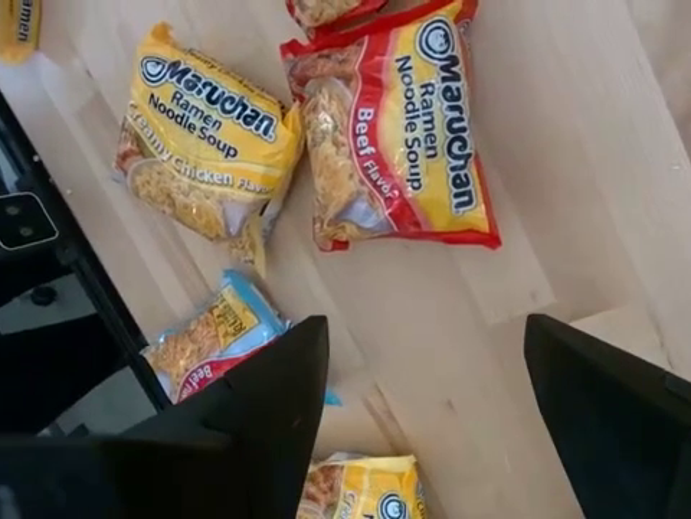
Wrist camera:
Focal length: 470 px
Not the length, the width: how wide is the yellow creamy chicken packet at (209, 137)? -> The yellow creamy chicken packet at (209, 137): about 4.6 inches.
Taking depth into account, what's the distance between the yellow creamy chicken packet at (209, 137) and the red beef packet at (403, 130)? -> It comes to 4.8 inches.
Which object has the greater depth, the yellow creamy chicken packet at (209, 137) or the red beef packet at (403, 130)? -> Farther: the yellow creamy chicken packet
